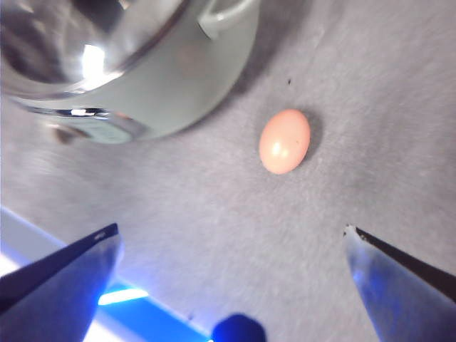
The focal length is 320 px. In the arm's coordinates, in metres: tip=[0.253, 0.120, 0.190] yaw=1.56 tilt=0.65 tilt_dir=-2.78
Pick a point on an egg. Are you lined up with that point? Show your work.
Egg: pixel (286, 135)
Where the gripper would land if lowered vertically: (280, 239)
Error right in the picture: about 0.011 m
Error up in the picture: about 0.086 m
Picture right, in the arm's axes = (cos(yaw), sin(yaw)) = (cos(1.56), sin(1.56)) = (0.011, 1.000)
Picture up, in the arm's axes = (-sin(yaw), cos(yaw)) = (-1.000, 0.011)
Move = error right * picture right + error up * picture up = 0.011 * (0.011, 1.000) + 0.086 * (-1.000, 0.011) = (-0.086, 0.012) m
New position = tip + move = (0.253, 0.120) + (-0.086, 0.012) = (0.167, 0.132) m
Distance to move = sqrt((-0.086)^2 + 0.012^2) = 0.087 m
Lined up (within 0.02 m)? 0.087 >= 0.02, so no
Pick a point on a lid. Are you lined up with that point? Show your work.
Lid: pixel (65, 48)
Where the gripper would land if lowered vertically: (280, 239)
Error right in the picture: about -0.222 m
Error up in the picture: about 0.199 m
Picture right, in the arm's axes = (cos(yaw), sin(yaw)) = (cos(1.56), sin(1.56)) = (0.011, 1.000)
Picture up, in the arm's axes = (-sin(yaw), cos(yaw)) = (-1.000, 0.011)
Move = error right * picture right + error up * picture up = -0.222 * (0.011, 1.000) + 0.199 * (-1.000, 0.011) = (-0.201, -0.220) m
New position = tip + move = (0.253, 0.120) + (-0.201, -0.220) = (0.052, -0.100) m
Distance to move = sqrt((-0.201)^2 + (-0.220)^2) = 0.298 m
Lined up (within 0.02 m)? 0.298 >= 0.02, so no
